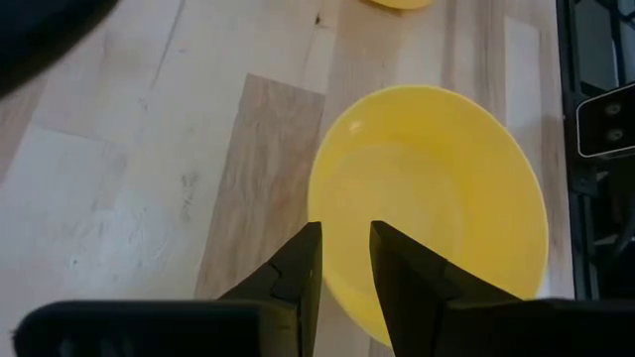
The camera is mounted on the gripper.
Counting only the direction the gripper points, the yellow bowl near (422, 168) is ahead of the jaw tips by 0.087 m.
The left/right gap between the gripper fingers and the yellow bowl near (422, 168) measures 0.051 m to the right.
